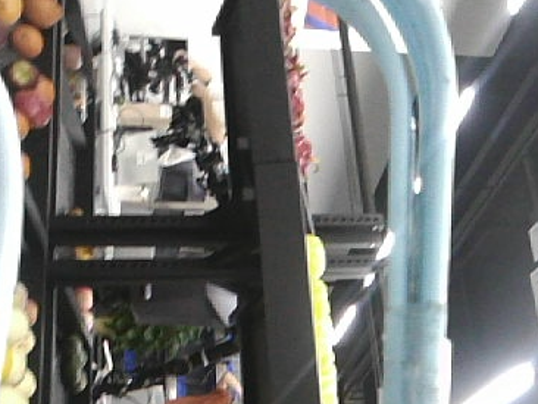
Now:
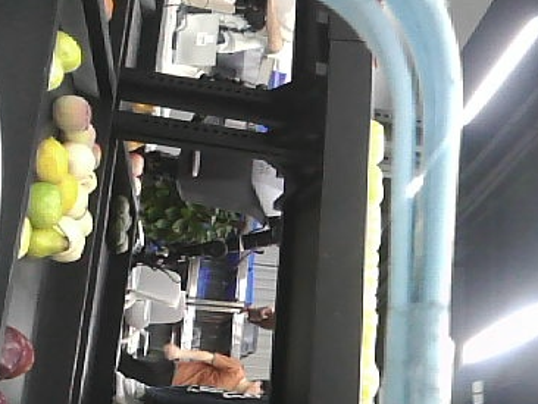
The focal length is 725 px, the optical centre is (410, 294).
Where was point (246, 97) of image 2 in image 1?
[184, 225]
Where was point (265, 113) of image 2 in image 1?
[206, 237]
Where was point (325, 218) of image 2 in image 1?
[273, 342]
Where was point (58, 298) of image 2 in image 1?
out of view
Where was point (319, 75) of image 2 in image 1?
[248, 200]
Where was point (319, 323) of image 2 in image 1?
out of view
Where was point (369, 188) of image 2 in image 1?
[314, 304]
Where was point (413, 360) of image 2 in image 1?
moved
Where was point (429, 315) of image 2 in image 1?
moved
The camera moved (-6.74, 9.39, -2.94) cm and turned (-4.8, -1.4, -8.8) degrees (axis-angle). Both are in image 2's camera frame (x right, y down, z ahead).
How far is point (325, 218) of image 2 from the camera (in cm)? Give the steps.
Match in image 1: (273, 342)
Lens distortion: small
Without the rotation = (273, 342) rotated by (4.8, 1.4, 8.8) degrees = (290, 261)
Shift in y = 261 - 218 = 43 px
Pixels from centre = 261 - 294 = -33 px
Depth = (focal length * move down - pixels from centre * move ahead) / shift = (725 * 9.39 - (-33) * (-2.94)) / 43 = (6807.75 - 97.02) / 43 = 6710.73 / 43 = 156.1 cm
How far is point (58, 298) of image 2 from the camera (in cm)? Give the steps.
Match in image 1: out of view, so can't triangulate
Estimated depth ≈ 160.0 cm
